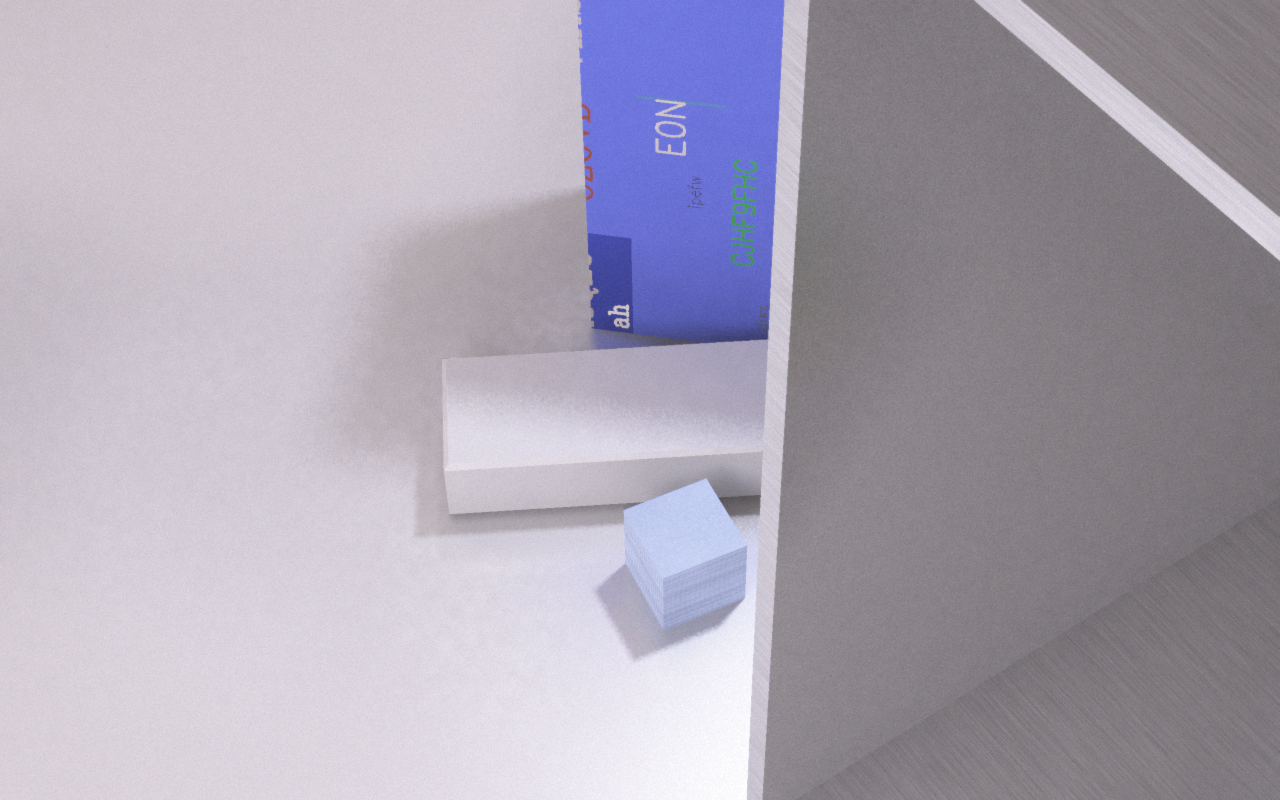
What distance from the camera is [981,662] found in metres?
0.59

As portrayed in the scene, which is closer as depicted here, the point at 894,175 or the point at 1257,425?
the point at 894,175

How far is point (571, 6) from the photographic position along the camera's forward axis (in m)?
0.78

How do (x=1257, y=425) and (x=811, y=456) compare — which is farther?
(x=1257, y=425)

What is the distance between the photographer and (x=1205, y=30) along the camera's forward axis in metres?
0.31

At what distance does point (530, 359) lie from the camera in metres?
0.65

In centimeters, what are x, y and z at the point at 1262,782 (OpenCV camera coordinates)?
(15.9, 9.8, 58.2)

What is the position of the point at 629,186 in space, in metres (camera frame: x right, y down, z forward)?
(-0.003, -0.060, 0.639)

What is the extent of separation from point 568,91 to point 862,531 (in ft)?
0.97

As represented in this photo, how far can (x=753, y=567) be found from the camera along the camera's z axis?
24.96 inches

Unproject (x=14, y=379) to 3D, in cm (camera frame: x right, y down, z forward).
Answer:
(-18.7, -0.6, 68.0)

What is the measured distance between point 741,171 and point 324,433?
14.6 centimetres

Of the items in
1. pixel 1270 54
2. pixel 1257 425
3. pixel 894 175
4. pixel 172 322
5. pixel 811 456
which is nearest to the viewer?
pixel 1270 54

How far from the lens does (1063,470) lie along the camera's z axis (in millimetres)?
543

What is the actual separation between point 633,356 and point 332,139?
0.498ft

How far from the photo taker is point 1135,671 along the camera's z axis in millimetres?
604

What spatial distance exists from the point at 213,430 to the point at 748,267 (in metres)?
0.16

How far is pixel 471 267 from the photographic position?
707mm

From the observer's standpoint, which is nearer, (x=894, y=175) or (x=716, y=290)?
(x=894, y=175)

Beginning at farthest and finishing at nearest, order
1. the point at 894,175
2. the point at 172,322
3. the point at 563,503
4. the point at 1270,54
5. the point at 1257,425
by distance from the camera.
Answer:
1. the point at 172,322
2. the point at 563,503
3. the point at 1257,425
4. the point at 894,175
5. the point at 1270,54

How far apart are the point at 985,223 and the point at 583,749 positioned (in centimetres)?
21.4

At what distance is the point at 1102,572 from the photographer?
0.60 m

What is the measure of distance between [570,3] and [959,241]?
0.37 m
